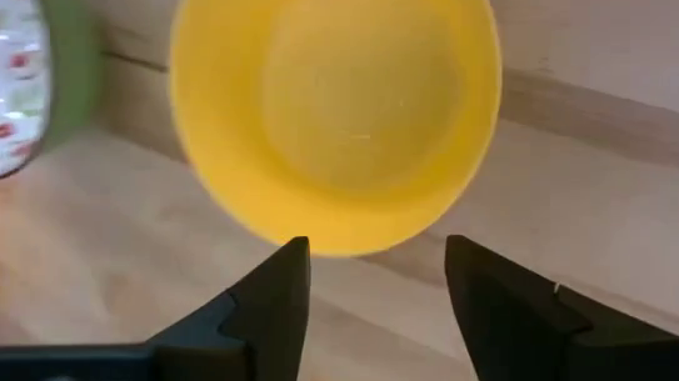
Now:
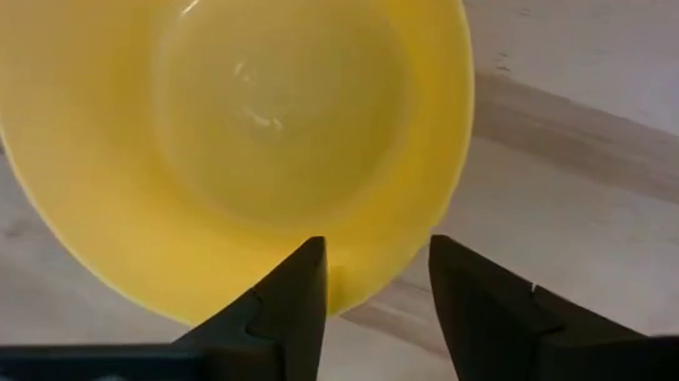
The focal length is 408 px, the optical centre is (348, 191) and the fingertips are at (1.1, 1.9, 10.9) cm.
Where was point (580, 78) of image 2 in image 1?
[612, 73]
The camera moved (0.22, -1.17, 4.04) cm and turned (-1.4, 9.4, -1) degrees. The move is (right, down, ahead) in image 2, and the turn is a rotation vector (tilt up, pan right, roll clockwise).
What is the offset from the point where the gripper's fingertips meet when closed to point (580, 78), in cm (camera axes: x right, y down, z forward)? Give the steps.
Same point in image 1: (612, 73)
Lens distortion: small
Corrected for the turn = (612, 73) rotated by (1.4, -9.4, 1) degrees = (529, 76)
Disparity in x = 529 - 580 = -51 px
Pixels from centre = 529 - 348 = 181 px
Depth = (focal length × move right - pixels from centre × move ahead) / disparity = (408 × 0.22 - 181 × 4.04) / (-51) = (89.76 - 731.24) / (-51) = -641.48 / (-51) = 12.6 cm
Right of the camera = (x - centre x) × depth / focal length = (580 - 348) × 12.6 / 408 = 7.2 cm
Down from the camera = (y - centre y) × depth / focal length = (78 - 191) × 12.6 / 408 = -3.5 cm
Offset = (right, down, depth) - fingertips = (7.2, -3.5, 12.6) - (1.1, 1.9, 10.9) = (6.1, -5.4, 1.7) cm
Between the fingers? no
